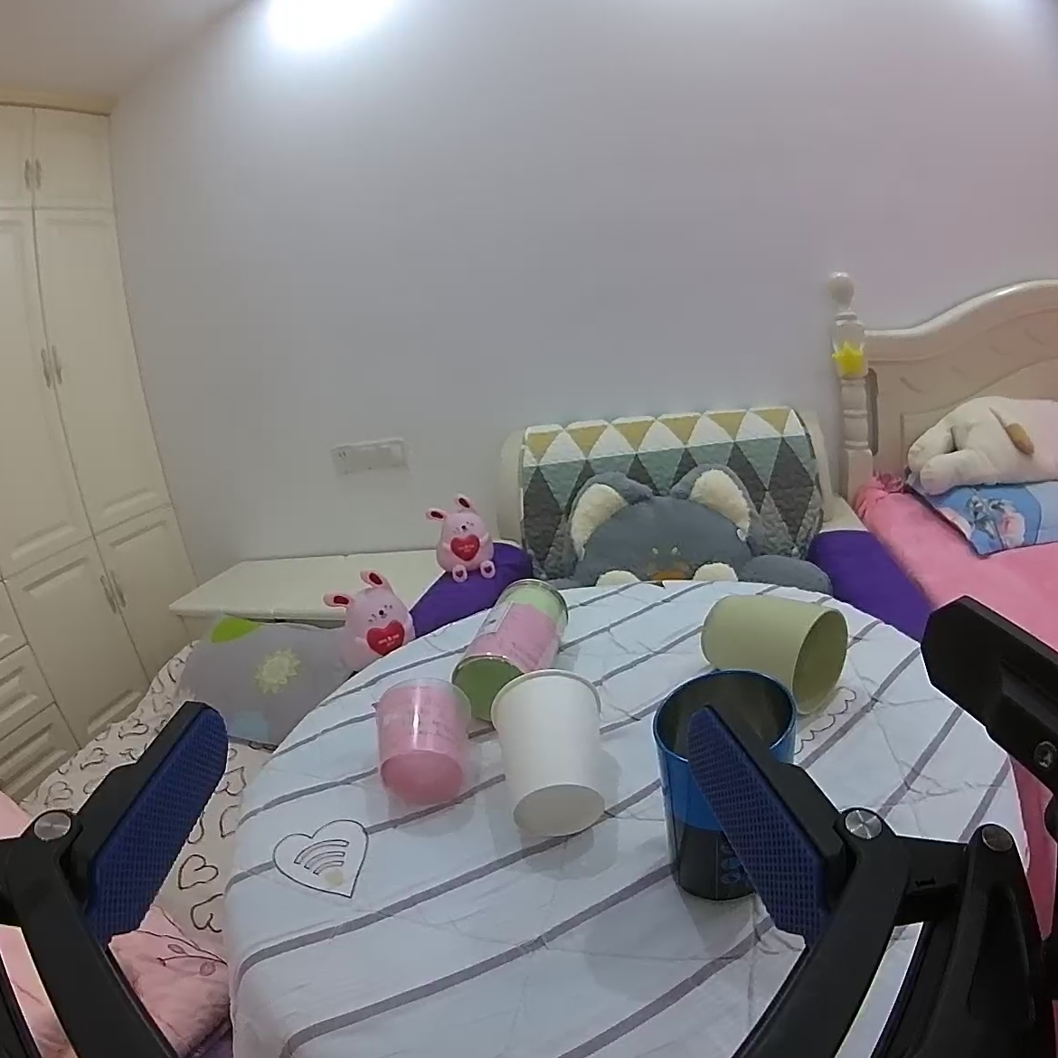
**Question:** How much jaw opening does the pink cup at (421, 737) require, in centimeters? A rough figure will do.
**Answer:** Around 6 cm.

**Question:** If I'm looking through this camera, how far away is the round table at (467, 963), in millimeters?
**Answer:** Around 221 mm.

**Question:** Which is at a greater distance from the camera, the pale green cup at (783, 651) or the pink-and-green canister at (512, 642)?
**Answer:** The pink-and-green canister.

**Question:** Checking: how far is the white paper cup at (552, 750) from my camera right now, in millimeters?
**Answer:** Around 300 mm.

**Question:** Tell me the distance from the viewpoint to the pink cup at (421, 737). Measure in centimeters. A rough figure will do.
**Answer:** Around 34 cm.

